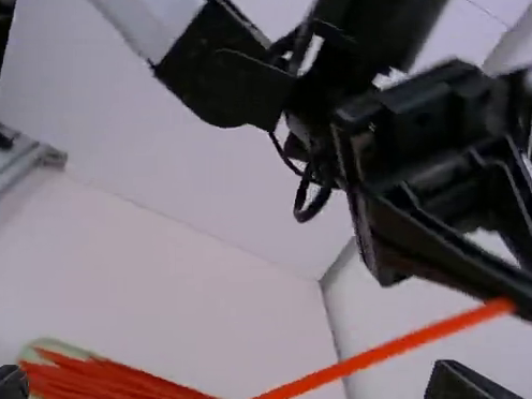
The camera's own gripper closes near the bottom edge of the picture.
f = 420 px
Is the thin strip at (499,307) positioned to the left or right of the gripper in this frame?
Right, as far as I can tell.
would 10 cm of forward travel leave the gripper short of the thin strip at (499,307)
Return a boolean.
false
